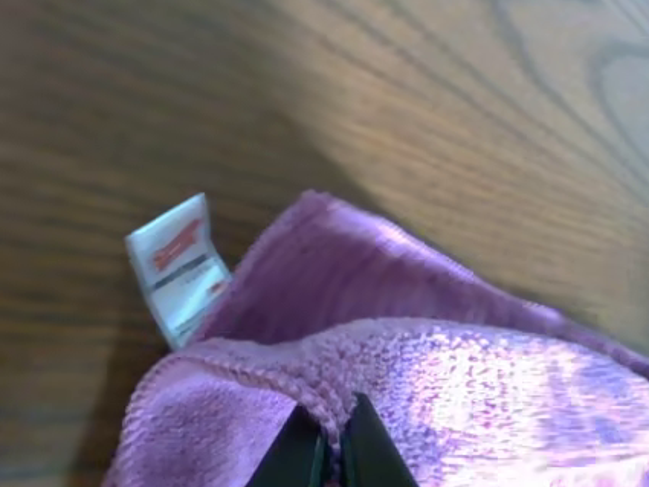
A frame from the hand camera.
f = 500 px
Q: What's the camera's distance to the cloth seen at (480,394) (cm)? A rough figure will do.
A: Roughly 18 centimeters.
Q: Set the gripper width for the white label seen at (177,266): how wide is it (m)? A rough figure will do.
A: Somewhere near 0.02 meters.
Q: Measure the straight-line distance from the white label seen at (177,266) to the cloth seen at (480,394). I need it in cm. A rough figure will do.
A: roughly 12 centimeters
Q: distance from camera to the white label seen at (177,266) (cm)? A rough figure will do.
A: I'd say 13 centimeters.
